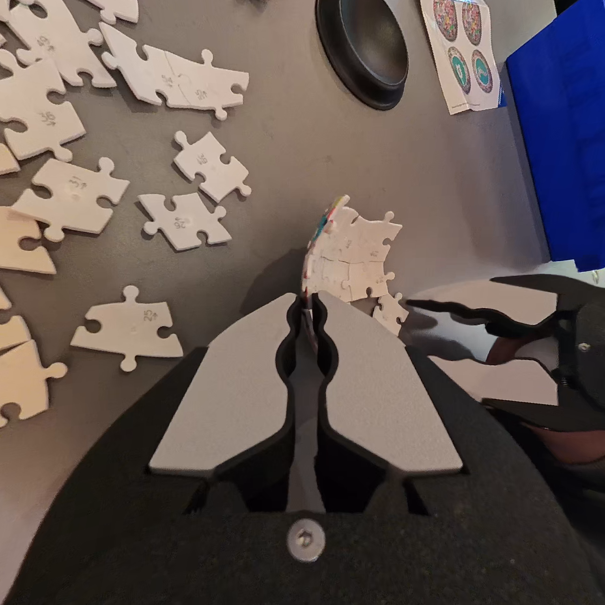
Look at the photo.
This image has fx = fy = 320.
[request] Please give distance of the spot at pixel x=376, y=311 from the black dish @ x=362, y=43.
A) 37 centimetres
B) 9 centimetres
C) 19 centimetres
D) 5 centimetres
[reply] C
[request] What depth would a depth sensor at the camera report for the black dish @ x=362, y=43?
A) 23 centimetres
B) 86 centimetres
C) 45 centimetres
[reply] A
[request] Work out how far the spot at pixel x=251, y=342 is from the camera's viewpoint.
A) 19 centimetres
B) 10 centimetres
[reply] B
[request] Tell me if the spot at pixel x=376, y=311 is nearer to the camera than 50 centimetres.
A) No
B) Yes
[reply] B
